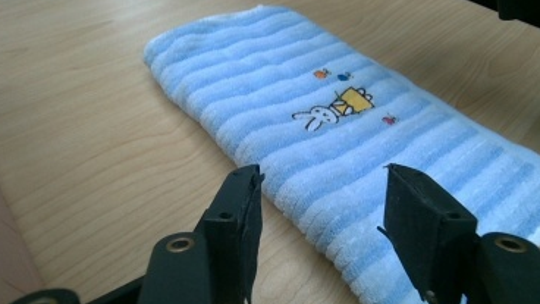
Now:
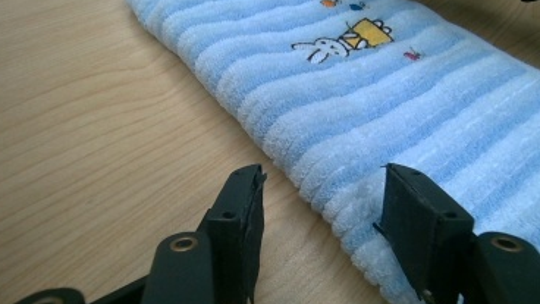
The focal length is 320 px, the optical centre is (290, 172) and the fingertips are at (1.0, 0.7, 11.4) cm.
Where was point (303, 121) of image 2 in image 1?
[305, 182]
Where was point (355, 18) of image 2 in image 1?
[343, 87]
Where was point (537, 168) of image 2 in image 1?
[486, 213]
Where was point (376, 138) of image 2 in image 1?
[362, 193]
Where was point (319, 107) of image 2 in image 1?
[316, 170]
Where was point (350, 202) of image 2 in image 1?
[344, 245]
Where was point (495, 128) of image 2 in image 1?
[453, 182]
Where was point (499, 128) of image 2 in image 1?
[457, 182]
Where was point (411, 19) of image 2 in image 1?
[388, 87]
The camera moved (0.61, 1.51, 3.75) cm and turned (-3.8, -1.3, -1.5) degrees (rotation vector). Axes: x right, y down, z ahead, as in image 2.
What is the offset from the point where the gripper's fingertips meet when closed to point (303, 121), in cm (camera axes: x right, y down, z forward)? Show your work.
Match in image 1: (305, 182)
Lens distortion: small
Corrected for the turn = (305, 182) rotated by (3.8, 1.3, 1.5) degrees = (312, 161)
Disparity in y = 161 - 121 = 40 px
Pixels from centre = 161 - 172 = -11 px
Depth = (focal length * move down - pixels from centre * move ahead) / disparity = (320 * 1.51 - (-11) * 3.75) / 40 = (483.2 - (-41.25)) / 40 = 524.45 / 40 = 13.1 cm
Right of the camera = (x - centre x) * depth / focal length = (303 - 290) * 13.1 / 320 = 0.5 cm
Down from the camera = (y - centre y) * depth / focal length = (121 - 172) * 13.1 / 320 = -2.1 cm
Offset = (right, down, depth) - fingertips = (0.5, -2.1, 13.1) - (1.0, 0.7, 11.4) = (-0.5, -2.8, 1.7) cm
Between the fingers? no
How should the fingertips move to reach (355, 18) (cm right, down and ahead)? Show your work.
Match in image 1: (343, 87)
Lens distortion: small
Corrected for the turn = (343, 87) rotated by (3.8, 1.3, 1.5) degrees = (354, 65)
Disparity in y = 65 - 18 = 47 px
Pixels from centre = 65 - 172 = -107 px
Depth = (focal length * move down - pixels from centre * move ahead) / disparity = (320 * 1.51 - (-107) * 3.75) / 47 = (483.2 - (-401.25)) / 47 = 884.45 / 47 = 18.8 cm
Right of the camera = (x - centre x) * depth / focal length = (355 - 290) * 18.8 / 320 = 3.8 cm
Down from the camera = (y - centre y) * depth / focal length = (18 - 172) * 18.8 / 320 = -9.0 cm
Offset = (right, down, depth) - fingertips = (3.8, -9.0, 18.8) - (1.0, 0.7, 11.4) = (2.8, -9.7, 7.4) cm
Between the fingers? no
